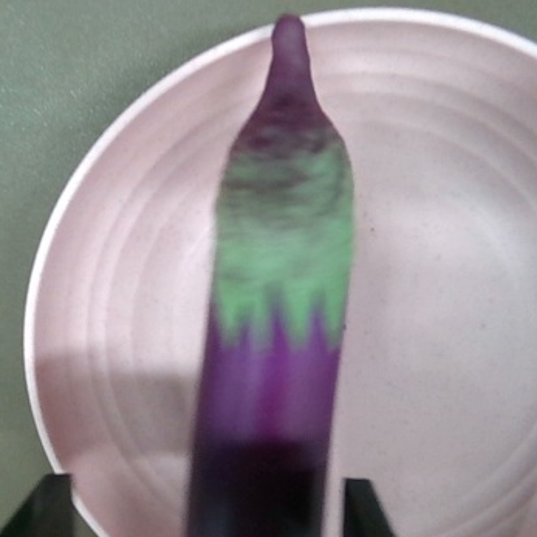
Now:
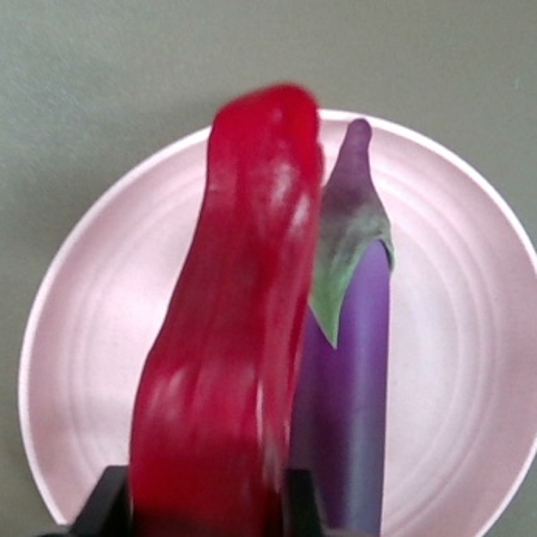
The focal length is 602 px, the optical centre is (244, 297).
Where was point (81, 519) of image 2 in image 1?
on the gripper
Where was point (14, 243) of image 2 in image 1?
[6, 281]
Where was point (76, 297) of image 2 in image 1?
[73, 325]
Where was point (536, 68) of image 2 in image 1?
out of view
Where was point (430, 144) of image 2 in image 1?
[436, 14]
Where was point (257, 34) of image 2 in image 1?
out of view
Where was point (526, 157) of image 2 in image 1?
out of view
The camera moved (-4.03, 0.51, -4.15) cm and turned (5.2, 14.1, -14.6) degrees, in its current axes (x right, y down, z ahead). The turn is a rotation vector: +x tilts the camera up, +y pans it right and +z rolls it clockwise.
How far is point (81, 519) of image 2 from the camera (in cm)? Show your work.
Match in image 1: it moves with the camera, so can't triangulate
Estimated depth: about 13.2 cm
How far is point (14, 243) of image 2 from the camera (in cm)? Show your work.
Match in image 1: (6, 281)
Lens distortion: small
Corrected for the turn = (6, 281) rotated by (-5.2, -14.1, 14.6) degrees = (-178, 249)
Disparity in x = -178 - 14 = -192 px
Pixels from centre = -178 - 244 = -422 px
Depth = (focal length * move right - pixels from centre * move ahead) / disparity = (602 * (-4.03) - (-422) * (-4.15)) / (-192) = (-2426.06 - 1751.3) / (-192) = -4177.36 / (-192) = 21.8 cm
